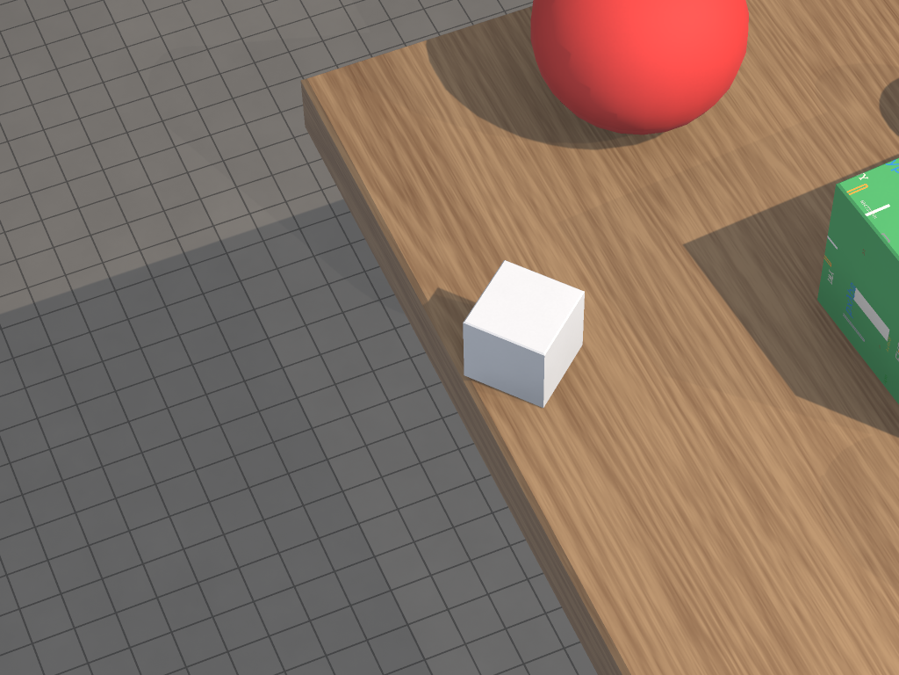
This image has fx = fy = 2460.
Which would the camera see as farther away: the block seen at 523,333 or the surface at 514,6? The surface at 514,6
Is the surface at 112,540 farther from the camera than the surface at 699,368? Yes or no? Yes
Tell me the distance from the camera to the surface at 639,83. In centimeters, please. Roughly 86.3 centimetres
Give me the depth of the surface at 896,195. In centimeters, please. Roughly 80.7 centimetres
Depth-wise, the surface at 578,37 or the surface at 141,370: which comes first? The surface at 578,37
